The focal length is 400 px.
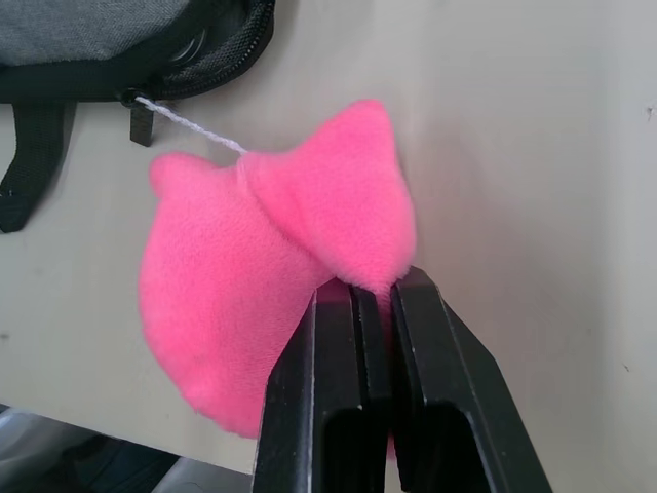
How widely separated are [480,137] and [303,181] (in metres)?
0.06

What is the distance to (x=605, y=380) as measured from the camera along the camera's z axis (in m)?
0.10

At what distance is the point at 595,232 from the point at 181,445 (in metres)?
0.15

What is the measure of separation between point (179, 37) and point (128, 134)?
60 mm

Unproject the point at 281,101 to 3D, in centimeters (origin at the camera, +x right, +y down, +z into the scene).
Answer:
(-1.7, -5.1, 14.0)

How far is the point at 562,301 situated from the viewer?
105mm

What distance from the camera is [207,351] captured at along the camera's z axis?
102 millimetres

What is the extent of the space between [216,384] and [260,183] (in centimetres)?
5.2

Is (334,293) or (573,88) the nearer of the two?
(334,293)

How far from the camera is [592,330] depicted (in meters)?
0.10

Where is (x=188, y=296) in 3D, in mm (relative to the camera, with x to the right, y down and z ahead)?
(-36, 13, 104)

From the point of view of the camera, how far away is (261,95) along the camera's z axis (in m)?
0.14

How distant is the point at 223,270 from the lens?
4.06 inches

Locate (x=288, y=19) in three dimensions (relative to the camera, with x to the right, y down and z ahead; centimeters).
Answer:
(-1.4, -8.1, 14.2)

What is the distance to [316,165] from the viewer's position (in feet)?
0.31

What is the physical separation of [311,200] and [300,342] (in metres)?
0.04

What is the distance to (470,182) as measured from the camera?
4.42 inches

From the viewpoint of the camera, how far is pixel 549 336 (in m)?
0.10

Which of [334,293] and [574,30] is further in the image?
[574,30]

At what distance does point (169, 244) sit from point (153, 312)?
0.059ft

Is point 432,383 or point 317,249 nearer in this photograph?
point 432,383

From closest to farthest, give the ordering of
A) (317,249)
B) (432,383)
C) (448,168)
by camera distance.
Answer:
(432,383), (317,249), (448,168)

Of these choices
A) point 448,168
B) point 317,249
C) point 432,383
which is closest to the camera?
point 432,383
